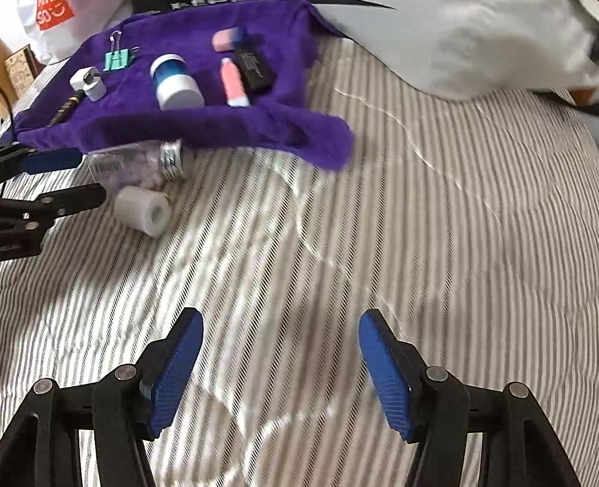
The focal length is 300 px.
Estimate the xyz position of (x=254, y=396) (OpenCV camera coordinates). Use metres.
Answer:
(-0.024, 0.085, 0.149)

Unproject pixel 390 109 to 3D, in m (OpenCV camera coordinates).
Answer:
(0.079, -0.113, 0.229)

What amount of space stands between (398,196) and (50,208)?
0.229 metres

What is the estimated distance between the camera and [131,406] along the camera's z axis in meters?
0.061

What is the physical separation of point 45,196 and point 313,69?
254 mm

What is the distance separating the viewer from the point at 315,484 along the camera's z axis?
0.127 metres

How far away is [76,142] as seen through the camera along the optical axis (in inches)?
8.40

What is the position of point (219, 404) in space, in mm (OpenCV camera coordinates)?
(-44, 92, 148)

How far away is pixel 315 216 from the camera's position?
19.2 centimetres

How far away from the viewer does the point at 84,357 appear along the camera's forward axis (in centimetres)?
15.7

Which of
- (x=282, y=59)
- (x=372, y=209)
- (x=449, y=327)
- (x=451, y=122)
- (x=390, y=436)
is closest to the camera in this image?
(x=390, y=436)

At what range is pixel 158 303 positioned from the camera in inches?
6.77

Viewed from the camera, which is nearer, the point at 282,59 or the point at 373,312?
the point at 373,312

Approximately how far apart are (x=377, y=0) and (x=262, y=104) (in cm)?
15.2

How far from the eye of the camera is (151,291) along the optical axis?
0.175 metres

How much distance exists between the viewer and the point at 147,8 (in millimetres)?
323

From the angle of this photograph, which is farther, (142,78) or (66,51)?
(66,51)

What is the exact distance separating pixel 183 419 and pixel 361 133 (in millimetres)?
232

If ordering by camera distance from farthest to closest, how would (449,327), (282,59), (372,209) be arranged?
(282,59), (372,209), (449,327)

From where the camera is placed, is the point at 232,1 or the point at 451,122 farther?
the point at 232,1

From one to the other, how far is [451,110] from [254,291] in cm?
23.1

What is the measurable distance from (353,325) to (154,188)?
16.7 cm

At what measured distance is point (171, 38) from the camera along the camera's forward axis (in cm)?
29.2
